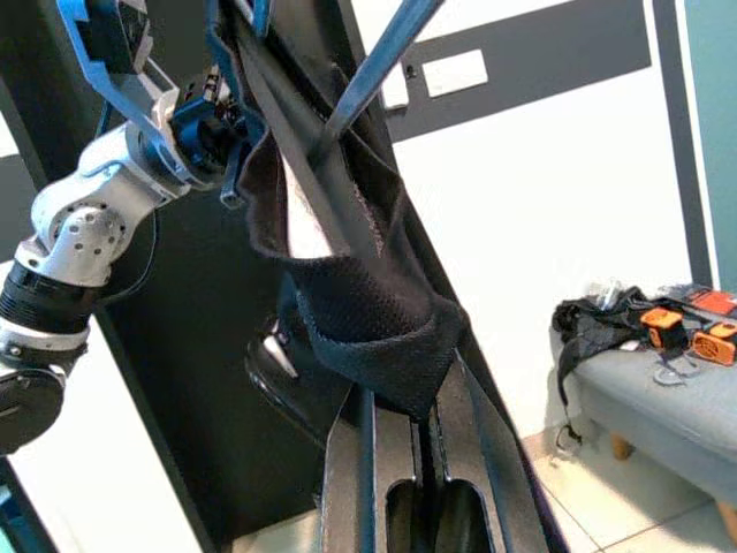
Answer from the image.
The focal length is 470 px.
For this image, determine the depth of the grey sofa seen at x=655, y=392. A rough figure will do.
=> approximately 39 inches
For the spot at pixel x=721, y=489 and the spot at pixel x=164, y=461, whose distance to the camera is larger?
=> the spot at pixel x=164, y=461
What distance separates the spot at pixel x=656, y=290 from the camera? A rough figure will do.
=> approximately 53 inches
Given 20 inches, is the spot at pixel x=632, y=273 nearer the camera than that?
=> no
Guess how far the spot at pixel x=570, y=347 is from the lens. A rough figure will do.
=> approximately 47 inches
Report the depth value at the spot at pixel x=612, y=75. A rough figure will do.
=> approximately 48 inches
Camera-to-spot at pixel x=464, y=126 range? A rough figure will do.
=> approximately 47 inches
